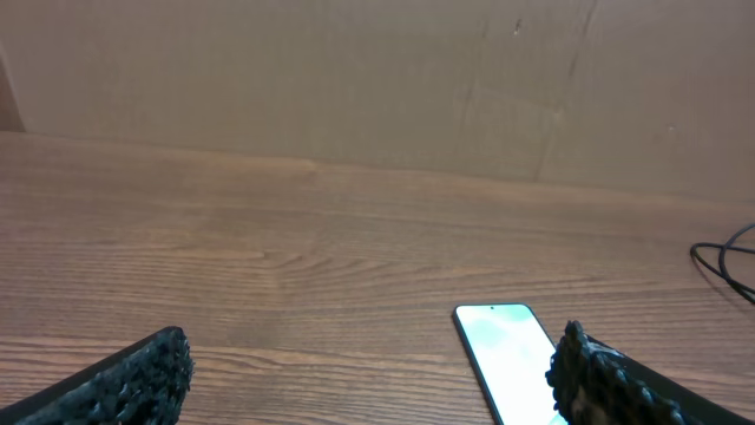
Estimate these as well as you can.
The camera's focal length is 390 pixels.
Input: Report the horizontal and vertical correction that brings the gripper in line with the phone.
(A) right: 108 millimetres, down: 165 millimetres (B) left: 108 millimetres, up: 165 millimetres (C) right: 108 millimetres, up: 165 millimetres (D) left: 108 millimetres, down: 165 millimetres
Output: A
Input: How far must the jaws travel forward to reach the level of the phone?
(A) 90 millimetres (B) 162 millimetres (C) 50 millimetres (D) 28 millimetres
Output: B
